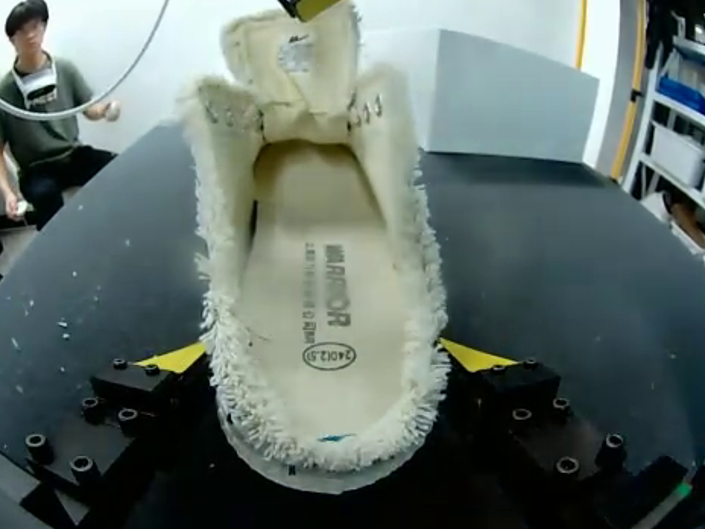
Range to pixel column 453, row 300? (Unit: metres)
That's 0.160 m.

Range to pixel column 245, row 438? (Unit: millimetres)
70 mm or so.

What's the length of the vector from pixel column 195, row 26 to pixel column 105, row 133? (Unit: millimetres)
Roughly 755 mm.

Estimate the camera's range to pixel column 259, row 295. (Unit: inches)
It's roughly 4.9 in from the lens.

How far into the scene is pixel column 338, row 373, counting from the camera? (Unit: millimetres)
It's roughly 99 mm from the lens.

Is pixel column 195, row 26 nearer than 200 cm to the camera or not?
yes

